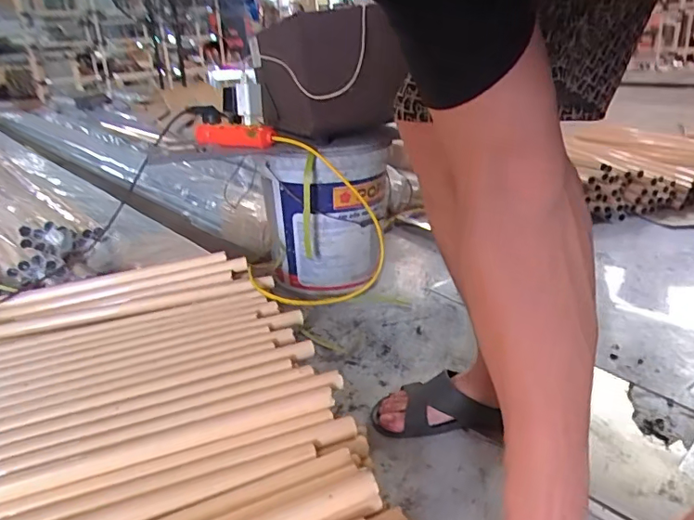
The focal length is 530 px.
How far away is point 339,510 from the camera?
537 mm

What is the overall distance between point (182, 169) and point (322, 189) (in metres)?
1.005

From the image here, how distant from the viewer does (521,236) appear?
1.136 feet

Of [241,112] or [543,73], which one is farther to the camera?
[241,112]

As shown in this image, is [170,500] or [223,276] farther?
[223,276]

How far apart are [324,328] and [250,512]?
512 mm

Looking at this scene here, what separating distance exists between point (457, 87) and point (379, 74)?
0.757m

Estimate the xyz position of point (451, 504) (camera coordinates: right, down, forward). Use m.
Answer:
(0.128, 0.300, 0.648)

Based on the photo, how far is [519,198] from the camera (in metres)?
0.339

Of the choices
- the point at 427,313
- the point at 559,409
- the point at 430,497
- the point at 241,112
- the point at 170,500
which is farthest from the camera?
the point at 427,313

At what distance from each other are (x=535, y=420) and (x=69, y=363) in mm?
718

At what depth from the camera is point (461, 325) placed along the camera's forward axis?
3.390 ft

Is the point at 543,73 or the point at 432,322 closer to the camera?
the point at 543,73

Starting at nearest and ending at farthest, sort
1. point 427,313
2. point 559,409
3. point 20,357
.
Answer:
1. point 559,409
2. point 20,357
3. point 427,313

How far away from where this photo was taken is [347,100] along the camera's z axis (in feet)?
3.273

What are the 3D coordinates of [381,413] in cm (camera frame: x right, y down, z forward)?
(5.1, 22.6, 77.7)

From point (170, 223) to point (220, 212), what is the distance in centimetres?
22.4

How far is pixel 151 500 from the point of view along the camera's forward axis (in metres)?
0.590

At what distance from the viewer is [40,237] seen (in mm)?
1152

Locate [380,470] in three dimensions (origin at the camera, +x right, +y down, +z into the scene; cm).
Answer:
(4.5, 27.7, 69.7)

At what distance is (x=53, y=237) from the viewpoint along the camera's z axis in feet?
3.839

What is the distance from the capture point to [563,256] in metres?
0.351

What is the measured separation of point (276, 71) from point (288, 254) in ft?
1.327
